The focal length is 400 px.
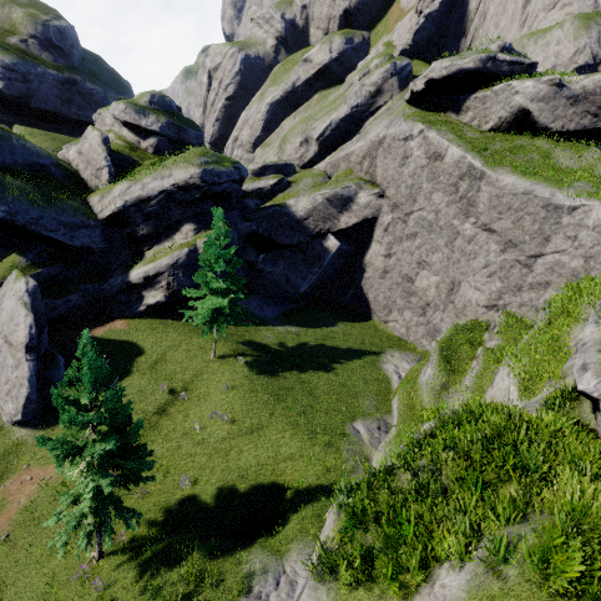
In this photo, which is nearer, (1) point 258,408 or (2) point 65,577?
(2) point 65,577

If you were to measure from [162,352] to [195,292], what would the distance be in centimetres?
599

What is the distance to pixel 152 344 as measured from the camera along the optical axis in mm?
30076

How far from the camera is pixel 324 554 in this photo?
10.2 metres

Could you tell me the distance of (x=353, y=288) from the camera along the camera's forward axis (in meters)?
40.1

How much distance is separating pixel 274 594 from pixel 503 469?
10.1 meters

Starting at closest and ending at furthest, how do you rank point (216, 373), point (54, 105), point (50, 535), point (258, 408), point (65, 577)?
point (65, 577) → point (50, 535) → point (258, 408) → point (216, 373) → point (54, 105)

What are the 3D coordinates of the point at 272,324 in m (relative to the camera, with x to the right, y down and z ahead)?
(-2.42, 1.99, 35.11)

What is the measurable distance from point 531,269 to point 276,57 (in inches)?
2319

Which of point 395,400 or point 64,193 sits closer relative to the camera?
point 395,400

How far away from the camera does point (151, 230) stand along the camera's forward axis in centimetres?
3128

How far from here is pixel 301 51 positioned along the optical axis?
64257 mm

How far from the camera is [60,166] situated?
32.4m

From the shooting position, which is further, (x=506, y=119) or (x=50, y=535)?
(x=506, y=119)

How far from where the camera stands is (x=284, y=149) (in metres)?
44.3

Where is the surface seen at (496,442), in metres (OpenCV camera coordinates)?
(5.28, 3.75, 10.93)

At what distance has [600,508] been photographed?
8.00m

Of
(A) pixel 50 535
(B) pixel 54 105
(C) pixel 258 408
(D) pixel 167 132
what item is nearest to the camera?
(A) pixel 50 535

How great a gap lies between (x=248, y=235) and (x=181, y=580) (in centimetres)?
2424

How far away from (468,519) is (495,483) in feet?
3.90

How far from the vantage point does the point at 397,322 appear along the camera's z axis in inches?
1412

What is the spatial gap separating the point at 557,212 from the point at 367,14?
2239 inches

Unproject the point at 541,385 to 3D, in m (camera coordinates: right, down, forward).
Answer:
(10.43, 3.62, 17.39)
